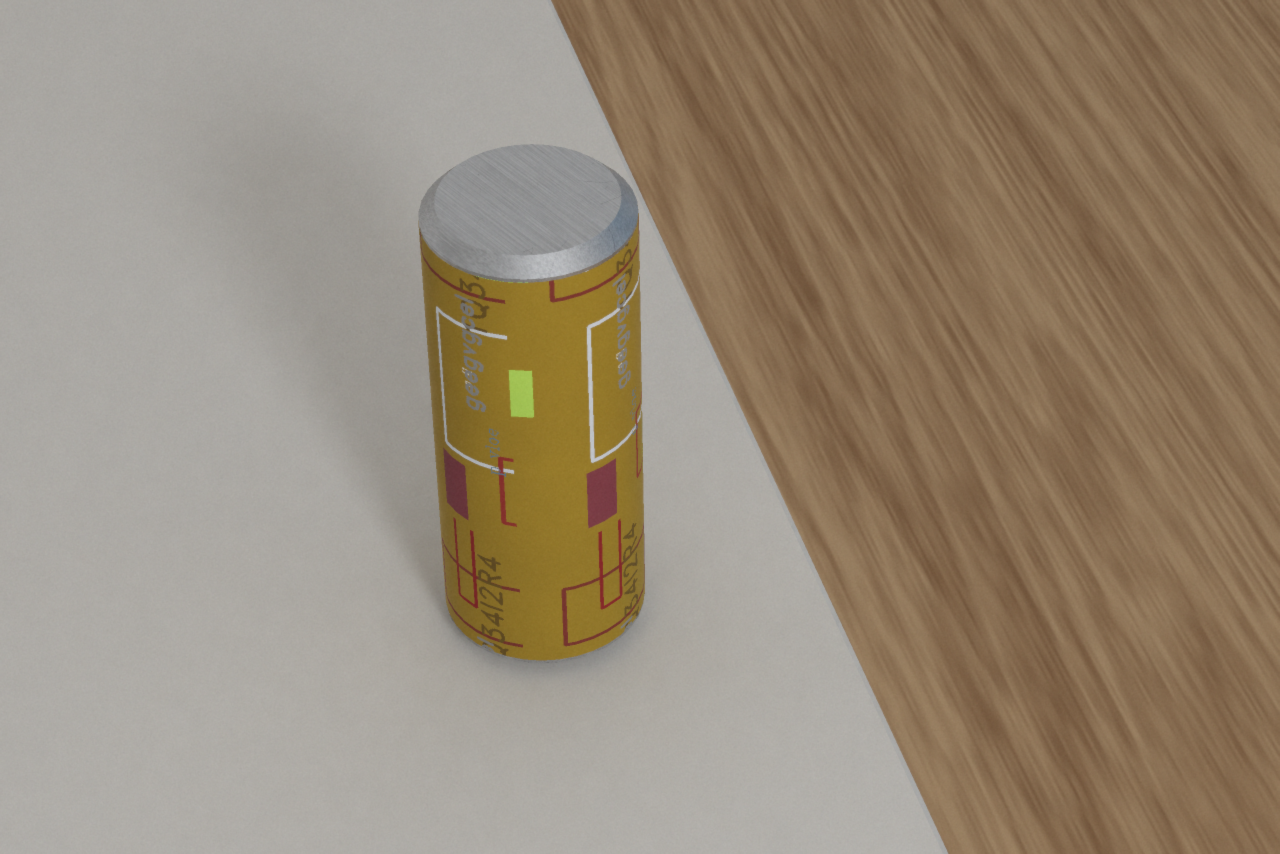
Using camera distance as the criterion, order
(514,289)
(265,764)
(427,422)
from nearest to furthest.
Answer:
(514,289) < (265,764) < (427,422)

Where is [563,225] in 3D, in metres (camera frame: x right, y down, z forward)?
(-0.018, -0.048, 0.752)

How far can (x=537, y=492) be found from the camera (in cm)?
78.6

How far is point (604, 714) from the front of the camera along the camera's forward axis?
2.676ft

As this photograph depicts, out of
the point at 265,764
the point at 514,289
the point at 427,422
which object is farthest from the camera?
the point at 427,422

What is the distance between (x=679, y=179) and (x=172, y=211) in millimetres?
1099

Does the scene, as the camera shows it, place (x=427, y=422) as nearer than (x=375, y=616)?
No

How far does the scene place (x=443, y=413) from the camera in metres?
0.79

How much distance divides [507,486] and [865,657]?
3.148 ft

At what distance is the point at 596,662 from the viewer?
32.68 inches

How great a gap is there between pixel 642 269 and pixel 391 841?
23.9 centimetres

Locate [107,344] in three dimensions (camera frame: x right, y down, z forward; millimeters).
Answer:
(-157, -24, 934)

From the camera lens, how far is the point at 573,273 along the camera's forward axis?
2.444 ft

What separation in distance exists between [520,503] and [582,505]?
0.62 inches

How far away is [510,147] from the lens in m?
0.78

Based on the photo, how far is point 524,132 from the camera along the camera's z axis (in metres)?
1.01

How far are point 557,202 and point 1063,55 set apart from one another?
4.782ft

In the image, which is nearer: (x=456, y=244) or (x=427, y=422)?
(x=456, y=244)

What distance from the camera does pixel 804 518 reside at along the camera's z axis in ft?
5.95

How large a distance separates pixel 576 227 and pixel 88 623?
0.621ft

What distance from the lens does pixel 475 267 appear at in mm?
745

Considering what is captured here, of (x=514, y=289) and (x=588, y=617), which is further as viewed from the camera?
(x=588, y=617)

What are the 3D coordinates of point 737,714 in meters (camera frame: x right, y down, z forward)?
(0.025, 0.074, 0.815)
